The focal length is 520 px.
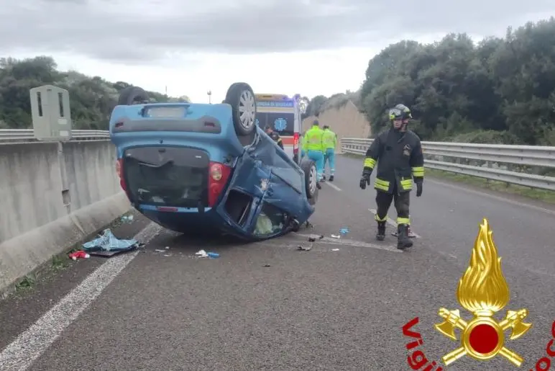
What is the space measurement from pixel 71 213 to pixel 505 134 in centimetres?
2629

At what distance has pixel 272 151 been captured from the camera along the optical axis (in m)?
6.98

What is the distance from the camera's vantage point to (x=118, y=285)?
4848 millimetres

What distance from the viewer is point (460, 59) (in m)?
33.6

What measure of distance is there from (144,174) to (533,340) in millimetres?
4351

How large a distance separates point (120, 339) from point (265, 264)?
7.48 feet

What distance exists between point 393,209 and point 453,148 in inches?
342

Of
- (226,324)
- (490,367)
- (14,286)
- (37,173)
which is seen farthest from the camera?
(37,173)

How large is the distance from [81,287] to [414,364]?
10.2ft

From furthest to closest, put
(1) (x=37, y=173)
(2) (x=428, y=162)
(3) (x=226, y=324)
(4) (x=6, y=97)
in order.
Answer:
(4) (x=6, y=97) → (2) (x=428, y=162) → (1) (x=37, y=173) → (3) (x=226, y=324)

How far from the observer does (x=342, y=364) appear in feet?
10.7

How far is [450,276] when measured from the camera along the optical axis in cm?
524

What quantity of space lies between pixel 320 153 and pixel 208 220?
8.74m

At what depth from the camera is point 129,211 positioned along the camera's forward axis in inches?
347

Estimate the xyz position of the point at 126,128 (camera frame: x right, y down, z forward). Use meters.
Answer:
(-1.78, -0.67, 6.10)

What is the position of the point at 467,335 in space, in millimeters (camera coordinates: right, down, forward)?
(559, 439, 1518)

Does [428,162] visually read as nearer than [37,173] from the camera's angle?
No

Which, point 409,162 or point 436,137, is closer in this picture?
point 409,162

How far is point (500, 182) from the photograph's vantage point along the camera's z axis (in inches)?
549

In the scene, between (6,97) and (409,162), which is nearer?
(409,162)

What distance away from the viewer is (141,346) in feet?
11.5

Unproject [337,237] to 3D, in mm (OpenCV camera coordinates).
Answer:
(835, 720, 7184)

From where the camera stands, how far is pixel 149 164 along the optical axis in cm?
602
